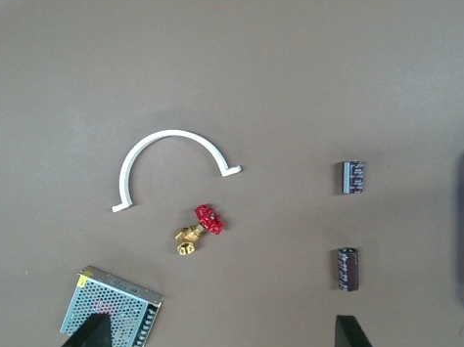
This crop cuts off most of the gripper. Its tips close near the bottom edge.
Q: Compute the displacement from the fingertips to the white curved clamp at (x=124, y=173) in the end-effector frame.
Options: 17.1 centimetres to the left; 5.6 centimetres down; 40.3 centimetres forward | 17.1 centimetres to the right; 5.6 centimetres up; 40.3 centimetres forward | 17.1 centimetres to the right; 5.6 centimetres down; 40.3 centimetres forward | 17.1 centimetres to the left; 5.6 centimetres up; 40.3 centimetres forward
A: 17.1 centimetres to the left; 5.6 centimetres up; 40.3 centimetres forward
